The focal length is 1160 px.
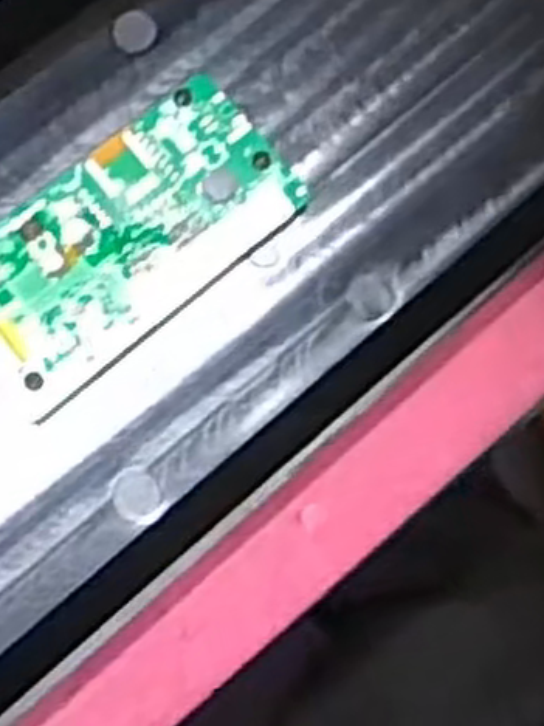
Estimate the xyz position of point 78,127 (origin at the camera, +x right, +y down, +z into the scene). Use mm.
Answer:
(-54, -66, 318)

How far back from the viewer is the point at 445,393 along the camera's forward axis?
1.026ft

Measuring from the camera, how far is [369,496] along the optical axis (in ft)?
1.015

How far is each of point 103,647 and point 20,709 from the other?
0.023m

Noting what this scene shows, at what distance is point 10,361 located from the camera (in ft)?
0.981

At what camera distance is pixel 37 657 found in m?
0.294

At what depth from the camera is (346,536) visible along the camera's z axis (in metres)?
0.308

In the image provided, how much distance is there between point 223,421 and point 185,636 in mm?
52

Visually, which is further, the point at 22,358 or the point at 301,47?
the point at 301,47

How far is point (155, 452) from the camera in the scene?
304mm

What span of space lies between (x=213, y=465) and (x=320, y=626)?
21.0 centimetres

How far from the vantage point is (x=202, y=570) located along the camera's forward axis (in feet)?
0.991

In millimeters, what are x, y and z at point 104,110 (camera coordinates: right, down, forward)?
(-47, -71, 320)

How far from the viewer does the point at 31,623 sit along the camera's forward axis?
0.295 metres

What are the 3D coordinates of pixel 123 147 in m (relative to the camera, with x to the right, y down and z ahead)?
(-0.041, -0.058, 0.310)

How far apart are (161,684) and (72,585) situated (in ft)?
0.105

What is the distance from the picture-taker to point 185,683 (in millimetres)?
300

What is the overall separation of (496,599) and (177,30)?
281 millimetres

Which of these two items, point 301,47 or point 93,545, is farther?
point 301,47

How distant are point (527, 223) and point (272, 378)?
0.264 feet
